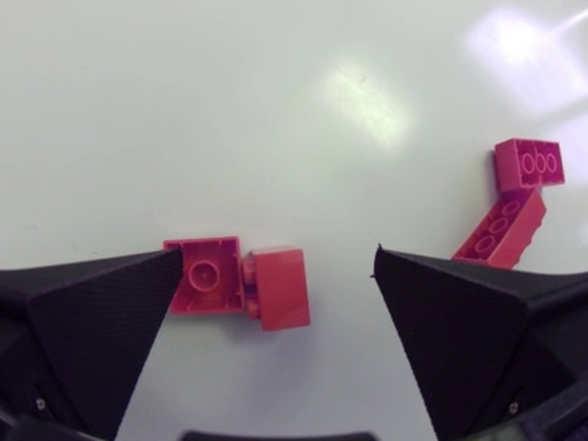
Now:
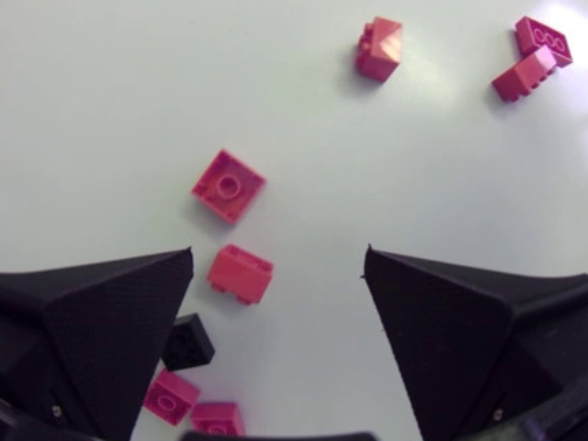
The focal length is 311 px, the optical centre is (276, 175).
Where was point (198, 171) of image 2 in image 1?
hidden
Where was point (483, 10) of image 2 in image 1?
[450, 133]
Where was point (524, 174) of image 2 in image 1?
hidden
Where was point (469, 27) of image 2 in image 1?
[427, 176]
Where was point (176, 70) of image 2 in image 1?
hidden
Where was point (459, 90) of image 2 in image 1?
hidden
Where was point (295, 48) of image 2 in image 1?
hidden
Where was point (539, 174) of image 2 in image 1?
hidden
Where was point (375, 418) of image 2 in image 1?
out of view
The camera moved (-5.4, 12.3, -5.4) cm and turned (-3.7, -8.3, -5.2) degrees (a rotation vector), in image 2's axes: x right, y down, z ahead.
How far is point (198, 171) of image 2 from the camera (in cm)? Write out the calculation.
Match in image 1: hidden, so can't triangulate
Depth by eye ≈ 19.5 cm
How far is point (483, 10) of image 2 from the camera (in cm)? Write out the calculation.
Match in image 1: (450, 133)
Lens distortion: too large to triangulate
Depth by eye ≈ 20.3 cm
